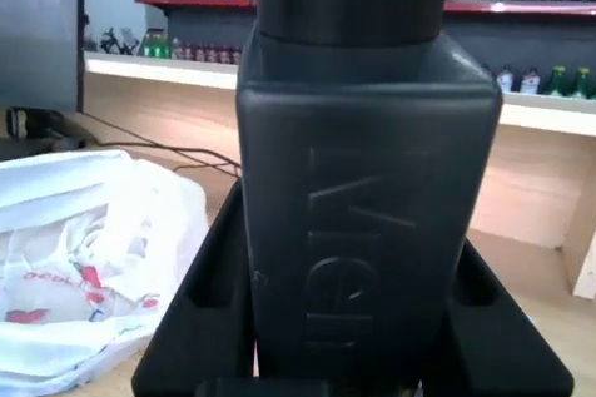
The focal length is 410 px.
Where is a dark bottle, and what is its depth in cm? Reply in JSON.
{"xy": [354, 248], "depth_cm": 6.7}
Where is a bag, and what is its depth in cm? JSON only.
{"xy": [51, 238], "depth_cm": 45.1}
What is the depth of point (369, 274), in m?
0.070
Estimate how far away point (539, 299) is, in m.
0.396
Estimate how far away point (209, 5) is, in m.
2.188
